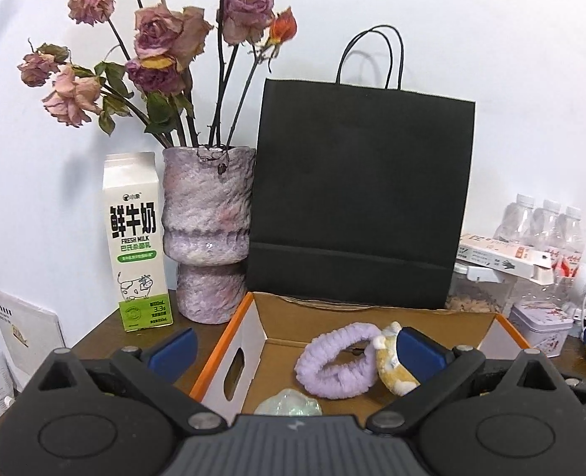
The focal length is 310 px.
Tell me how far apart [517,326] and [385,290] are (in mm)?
228

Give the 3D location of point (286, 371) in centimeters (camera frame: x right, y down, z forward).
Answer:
(-0.8, 15.1, 33.1)

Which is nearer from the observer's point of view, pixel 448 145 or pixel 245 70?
pixel 448 145

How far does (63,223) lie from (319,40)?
0.612 meters

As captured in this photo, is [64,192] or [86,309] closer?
[64,192]

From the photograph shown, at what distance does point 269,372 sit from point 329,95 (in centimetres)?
32.0

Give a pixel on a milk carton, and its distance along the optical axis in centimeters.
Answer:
(138, 242), 35.3 centimeters

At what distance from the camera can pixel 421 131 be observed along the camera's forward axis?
1.038 feet

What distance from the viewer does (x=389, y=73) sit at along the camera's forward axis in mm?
390

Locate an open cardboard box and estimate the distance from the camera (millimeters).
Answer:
(257,330), 359 millimeters

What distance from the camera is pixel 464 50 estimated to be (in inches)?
14.60

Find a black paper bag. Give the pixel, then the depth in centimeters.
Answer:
[362,192], 34.7 centimeters

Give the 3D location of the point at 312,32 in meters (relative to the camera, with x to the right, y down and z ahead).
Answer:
(0.029, -0.313, 0.401)

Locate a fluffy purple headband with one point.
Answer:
[332,363]

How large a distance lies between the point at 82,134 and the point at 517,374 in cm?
68.3

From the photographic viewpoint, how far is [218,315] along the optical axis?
0.413m

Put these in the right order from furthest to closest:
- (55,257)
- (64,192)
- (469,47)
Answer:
(55,257)
(64,192)
(469,47)

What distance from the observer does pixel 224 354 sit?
0.841ft

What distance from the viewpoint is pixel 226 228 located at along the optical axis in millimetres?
374

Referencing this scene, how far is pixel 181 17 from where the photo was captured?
0.755ft

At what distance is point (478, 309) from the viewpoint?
361mm
